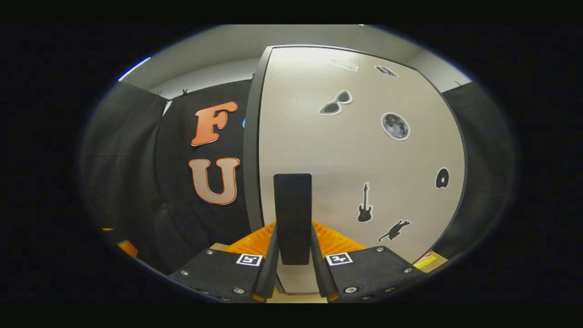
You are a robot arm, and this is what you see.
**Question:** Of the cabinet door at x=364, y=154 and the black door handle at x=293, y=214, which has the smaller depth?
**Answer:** The black door handle.

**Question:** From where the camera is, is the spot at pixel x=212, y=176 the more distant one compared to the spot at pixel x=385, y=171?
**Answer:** Yes.

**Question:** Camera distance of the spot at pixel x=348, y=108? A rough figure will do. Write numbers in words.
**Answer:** Sixteen centimetres.

